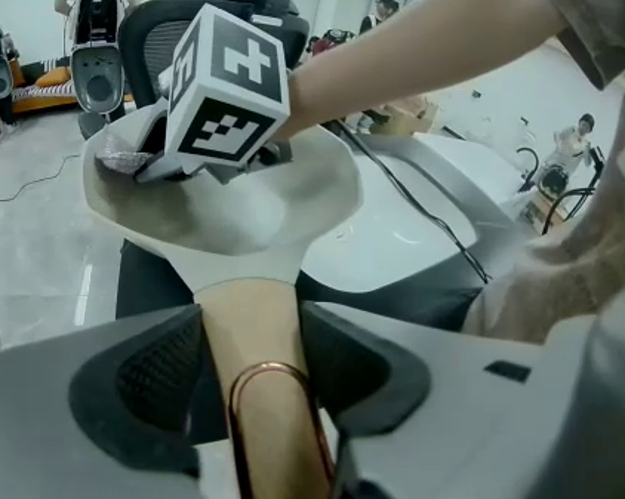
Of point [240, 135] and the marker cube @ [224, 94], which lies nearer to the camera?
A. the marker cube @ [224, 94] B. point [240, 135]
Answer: A.
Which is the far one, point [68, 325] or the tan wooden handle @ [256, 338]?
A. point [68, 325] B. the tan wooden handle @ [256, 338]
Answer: A.
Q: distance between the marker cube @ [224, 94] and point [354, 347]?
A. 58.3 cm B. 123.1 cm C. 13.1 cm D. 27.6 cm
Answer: C.
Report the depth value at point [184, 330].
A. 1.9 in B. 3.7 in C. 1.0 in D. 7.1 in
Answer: B.
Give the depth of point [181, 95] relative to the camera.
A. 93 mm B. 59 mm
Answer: A.
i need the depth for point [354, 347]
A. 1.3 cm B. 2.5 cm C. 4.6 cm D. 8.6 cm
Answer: D.
